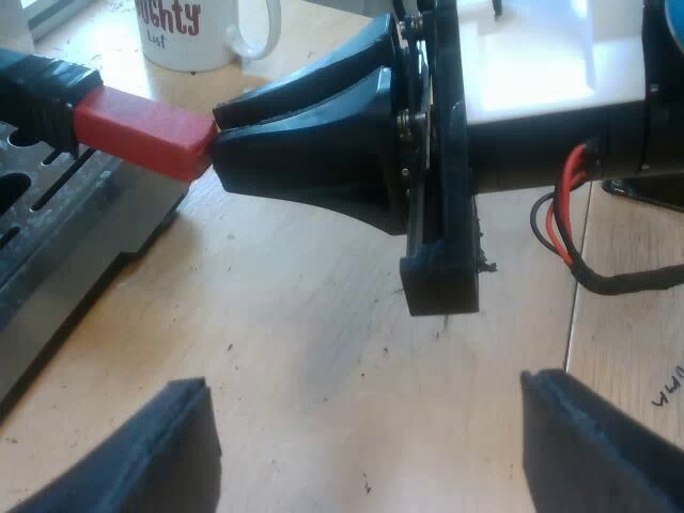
[request] In terms of distance to the camera, which is greater: pixel (587,239) or the white mug near (208,32)?
[reply] The white mug near (208,32)
[request] In terms of distance to the camera, which is greater: pixel (425,328) or pixel (485,169)?
[reply] Pixel (425,328)
[request] In terms of distance to the camera, which is greater: pixel (656,495) or pixel (199,68)?
[reply] Pixel (199,68)
[request] In terms of distance to the camera, which is greater: pixel (649,145) or pixel (289,320)?
[reply] Pixel (289,320)
[request] Taking depth into account, what's the distance between pixel (587,239) and the white mug near (208,32)? Don't use digits.
[reply] Thirty-two centimetres
[request] Roughly how far is pixel (199,68) from pixel (425,328) in the actual scene? Don't use digits.
[reply] Thirty centimetres
[request] Distance, pixel (485,169) to pixel (289,320)? Don't use digits.
[reply] Nineteen centimetres
